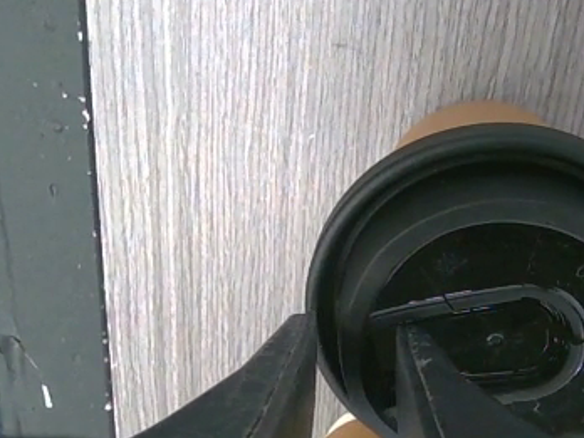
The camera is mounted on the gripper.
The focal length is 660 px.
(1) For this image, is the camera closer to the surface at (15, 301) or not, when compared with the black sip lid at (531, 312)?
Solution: No.
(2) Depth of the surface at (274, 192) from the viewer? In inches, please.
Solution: Approximately 10.0 inches.
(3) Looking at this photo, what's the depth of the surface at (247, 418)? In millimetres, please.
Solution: Approximately 88 millimetres.
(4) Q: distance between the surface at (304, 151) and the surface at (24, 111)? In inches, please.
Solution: Approximately 4.2 inches.
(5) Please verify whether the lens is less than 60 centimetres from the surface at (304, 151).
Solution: Yes.
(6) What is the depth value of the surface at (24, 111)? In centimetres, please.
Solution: Approximately 26.2 centimetres.
